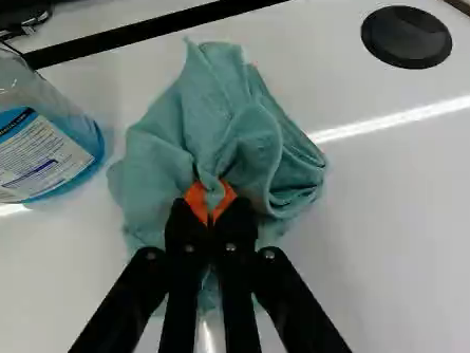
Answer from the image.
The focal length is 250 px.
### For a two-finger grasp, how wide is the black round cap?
9.1 centimeters

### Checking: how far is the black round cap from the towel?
25.1 centimeters

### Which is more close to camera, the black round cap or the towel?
The towel

